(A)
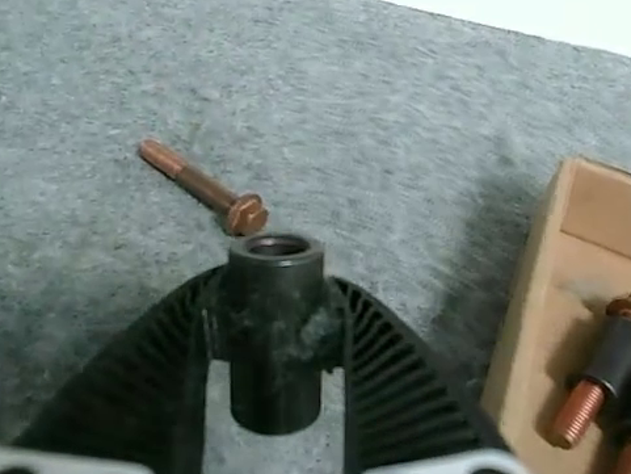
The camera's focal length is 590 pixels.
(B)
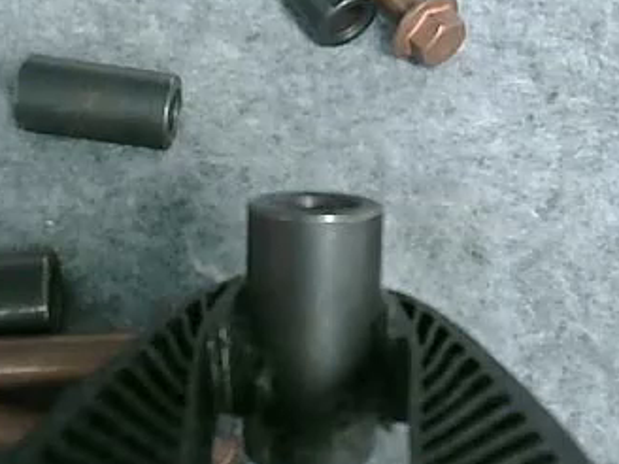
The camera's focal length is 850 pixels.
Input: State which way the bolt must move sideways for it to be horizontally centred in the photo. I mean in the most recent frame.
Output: left
